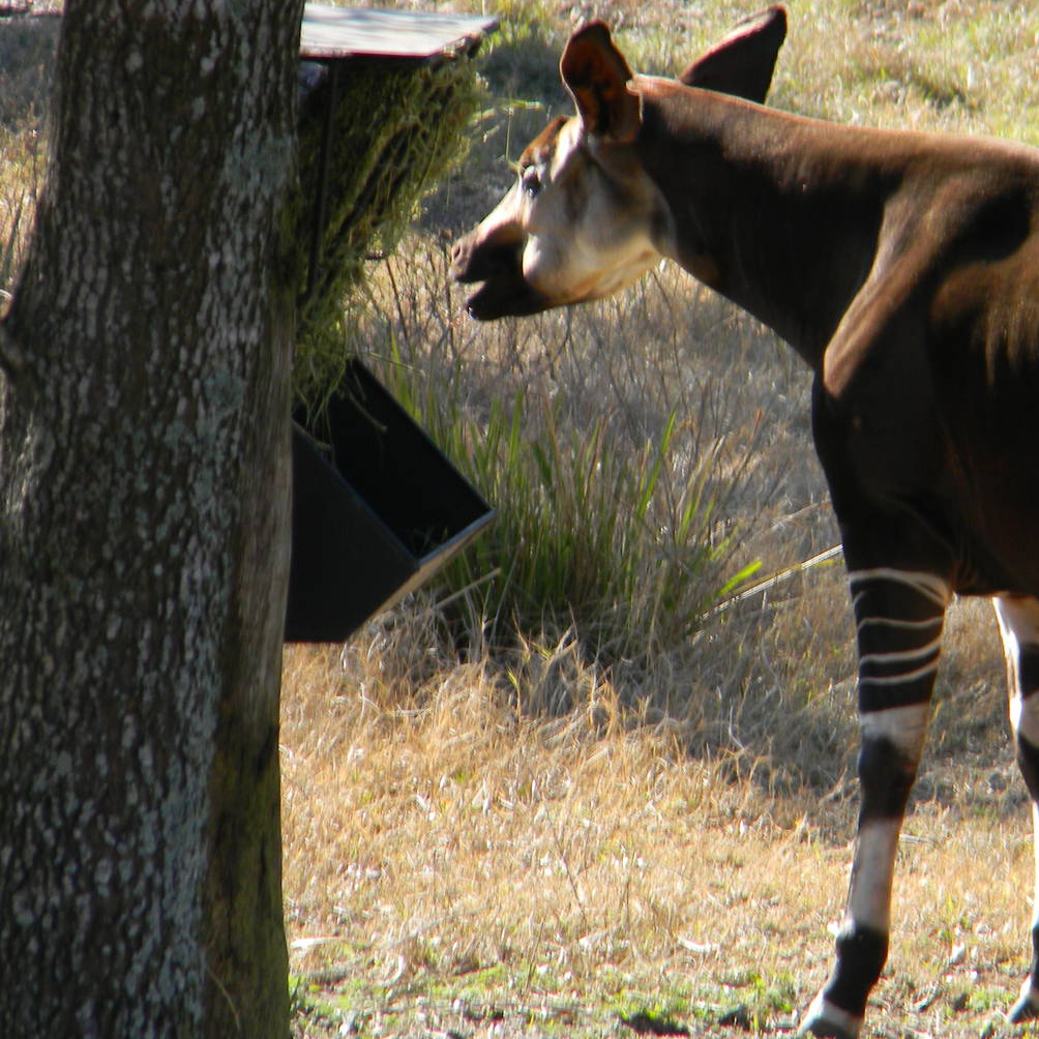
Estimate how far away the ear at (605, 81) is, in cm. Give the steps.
Endpoints: (579, 26), (629, 142)
True size ≈ 21.8 cm
Size in pixels = √((629 − 579)² + (142 − 26)²) = 126 px
Focal length ≈ 15920 px
Depth = focal length × true size ÷ size in pixels = 15920 × 21.8 ÷ 126 = 2754.4 cm
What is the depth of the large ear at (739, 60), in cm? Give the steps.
Endpoints: (777, 4), (747, 100)
True size ≈ 17.5 cm
Size in pixels = √((777 − 747)² + (100 − 4)²) = 101 px
Depth = focal length × true size ÷ size in pixels = 15920 × 17.5 ÷ 101 = 2758.4 cm
